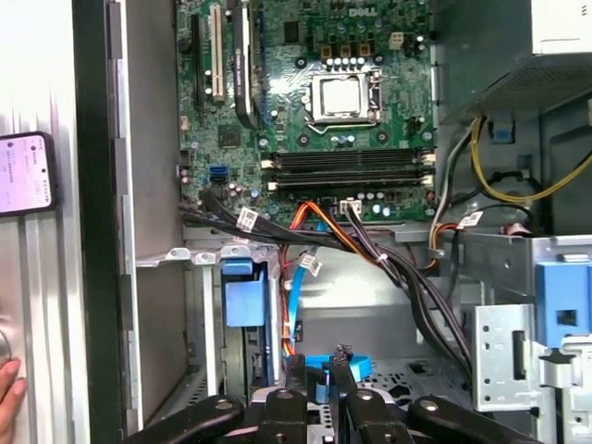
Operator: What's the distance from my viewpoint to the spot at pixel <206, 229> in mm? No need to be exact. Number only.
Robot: 365
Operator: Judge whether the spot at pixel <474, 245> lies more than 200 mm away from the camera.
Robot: yep
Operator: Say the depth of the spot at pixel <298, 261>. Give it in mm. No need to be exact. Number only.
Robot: 325
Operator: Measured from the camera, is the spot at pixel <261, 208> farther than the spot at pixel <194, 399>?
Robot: yep
